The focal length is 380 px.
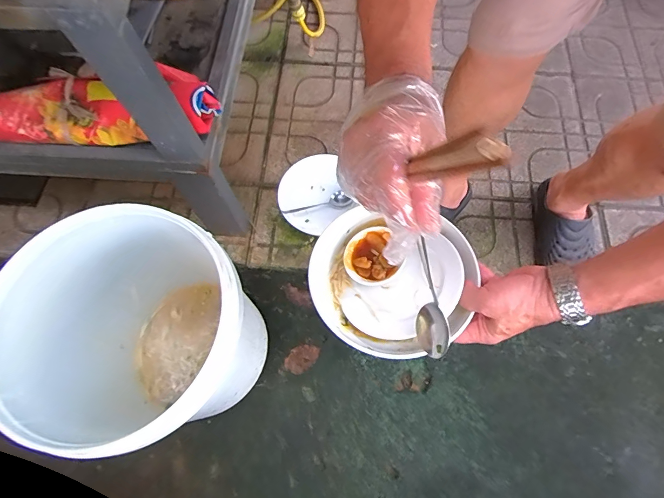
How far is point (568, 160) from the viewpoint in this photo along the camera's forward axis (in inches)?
35.15

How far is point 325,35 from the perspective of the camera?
106.1 cm

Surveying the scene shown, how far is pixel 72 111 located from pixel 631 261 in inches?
29.44

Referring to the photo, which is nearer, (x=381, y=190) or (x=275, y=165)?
(x=381, y=190)

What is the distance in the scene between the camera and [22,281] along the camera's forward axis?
1.661 feet

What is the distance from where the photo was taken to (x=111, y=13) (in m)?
0.391

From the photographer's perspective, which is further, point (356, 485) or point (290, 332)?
point (290, 332)

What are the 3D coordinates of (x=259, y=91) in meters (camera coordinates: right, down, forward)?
(-0.189, -0.415, 1.006)

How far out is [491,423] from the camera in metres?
0.714

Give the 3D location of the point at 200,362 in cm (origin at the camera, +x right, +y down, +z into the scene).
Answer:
(-25.5, 22.2, 75.5)

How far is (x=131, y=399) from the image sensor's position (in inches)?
28.43

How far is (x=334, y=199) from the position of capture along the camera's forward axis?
2.782 ft

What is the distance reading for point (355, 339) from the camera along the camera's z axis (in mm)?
415

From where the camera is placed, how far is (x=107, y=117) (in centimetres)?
59.2

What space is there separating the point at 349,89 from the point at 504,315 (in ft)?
2.645

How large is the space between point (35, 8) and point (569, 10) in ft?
1.790

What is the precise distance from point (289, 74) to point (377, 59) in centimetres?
78.1

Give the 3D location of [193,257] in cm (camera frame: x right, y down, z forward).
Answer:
(-29.2, 1.9, 81.7)

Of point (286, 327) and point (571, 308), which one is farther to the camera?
point (286, 327)

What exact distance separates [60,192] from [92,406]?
0.494 m

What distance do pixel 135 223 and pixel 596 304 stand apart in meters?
0.669

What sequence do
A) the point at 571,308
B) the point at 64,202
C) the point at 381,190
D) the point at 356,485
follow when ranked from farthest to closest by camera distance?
the point at 64,202 → the point at 356,485 → the point at 571,308 → the point at 381,190

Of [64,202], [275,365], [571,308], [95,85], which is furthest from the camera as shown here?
[64,202]
